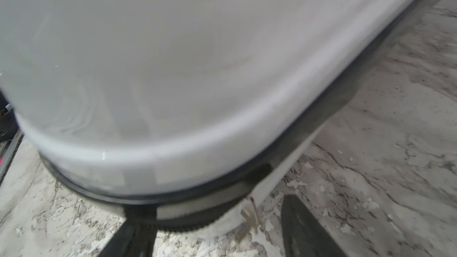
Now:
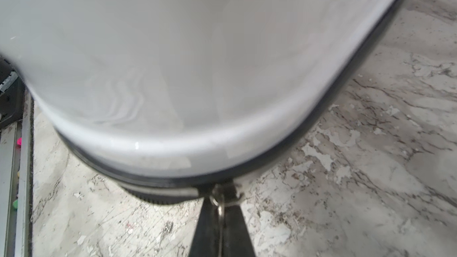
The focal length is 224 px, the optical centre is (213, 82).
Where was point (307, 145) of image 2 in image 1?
[258, 228]
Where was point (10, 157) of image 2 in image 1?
out of view
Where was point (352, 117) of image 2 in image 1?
[318, 203]
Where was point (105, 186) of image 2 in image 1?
[45, 227]
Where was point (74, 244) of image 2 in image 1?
out of view
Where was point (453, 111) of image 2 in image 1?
[452, 222]
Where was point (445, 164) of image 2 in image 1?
out of view
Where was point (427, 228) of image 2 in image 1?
out of view
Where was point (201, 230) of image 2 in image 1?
on the gripper
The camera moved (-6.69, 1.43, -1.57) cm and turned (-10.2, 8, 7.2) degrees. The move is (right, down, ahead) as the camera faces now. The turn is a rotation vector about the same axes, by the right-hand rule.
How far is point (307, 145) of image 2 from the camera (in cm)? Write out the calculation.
Same point in image 1: (258, 228)
Lens distortion: small, but non-square pixels can throw off triangulation
Depth ≈ 20.5 cm
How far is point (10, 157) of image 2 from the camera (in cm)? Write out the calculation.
Same point in image 1: out of view, so can't triangulate
Depth ≈ 28.6 cm
